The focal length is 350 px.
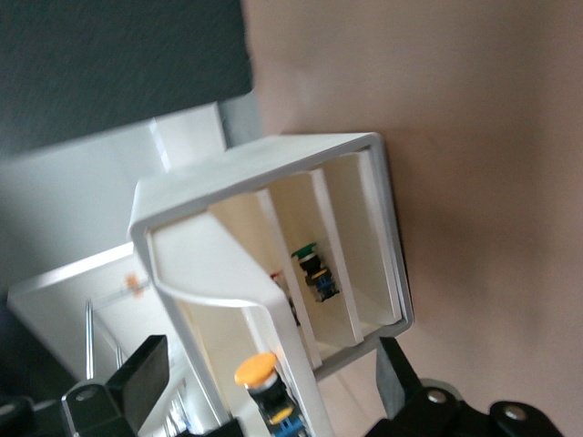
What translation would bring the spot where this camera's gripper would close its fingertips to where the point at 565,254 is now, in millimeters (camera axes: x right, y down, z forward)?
(213, -38, 97)

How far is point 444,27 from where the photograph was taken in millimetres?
286

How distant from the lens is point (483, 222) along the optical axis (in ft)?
1.06

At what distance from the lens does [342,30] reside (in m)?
0.41

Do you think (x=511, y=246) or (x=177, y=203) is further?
(x=177, y=203)

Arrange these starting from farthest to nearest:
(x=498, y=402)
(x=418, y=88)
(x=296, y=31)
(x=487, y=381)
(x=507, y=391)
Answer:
(x=296, y=31) > (x=487, y=381) > (x=507, y=391) > (x=418, y=88) > (x=498, y=402)

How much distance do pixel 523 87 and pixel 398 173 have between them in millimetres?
174

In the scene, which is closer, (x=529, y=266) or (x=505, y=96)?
(x=505, y=96)

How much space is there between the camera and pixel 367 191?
436 mm

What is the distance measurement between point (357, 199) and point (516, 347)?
232 millimetres

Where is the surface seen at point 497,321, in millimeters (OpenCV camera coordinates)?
(203, 99, 350)

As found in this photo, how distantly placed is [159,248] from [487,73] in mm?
304

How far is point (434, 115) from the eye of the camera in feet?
1.08

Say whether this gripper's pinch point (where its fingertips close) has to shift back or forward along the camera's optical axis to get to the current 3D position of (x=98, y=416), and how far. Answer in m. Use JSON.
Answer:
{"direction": "back", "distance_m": 0.072}

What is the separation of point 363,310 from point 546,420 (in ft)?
1.46

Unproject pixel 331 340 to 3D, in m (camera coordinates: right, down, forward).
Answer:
(0.051, 0.164, 0.491)

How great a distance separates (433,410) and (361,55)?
0.38 meters

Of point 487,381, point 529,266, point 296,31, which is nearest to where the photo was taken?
point 529,266

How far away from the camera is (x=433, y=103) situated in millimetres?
326

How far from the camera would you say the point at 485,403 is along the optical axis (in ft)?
1.36

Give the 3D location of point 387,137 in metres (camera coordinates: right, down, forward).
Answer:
(0.107, -0.097, 0.406)

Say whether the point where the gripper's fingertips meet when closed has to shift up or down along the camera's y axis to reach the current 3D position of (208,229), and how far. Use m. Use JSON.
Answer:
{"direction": "up", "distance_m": 0.055}

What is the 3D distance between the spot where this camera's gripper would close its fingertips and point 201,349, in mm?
255

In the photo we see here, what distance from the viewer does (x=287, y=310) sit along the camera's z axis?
24.8 centimetres

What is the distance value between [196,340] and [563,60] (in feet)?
1.28

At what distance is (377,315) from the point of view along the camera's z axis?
0.52 metres

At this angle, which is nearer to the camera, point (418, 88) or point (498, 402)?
point (498, 402)
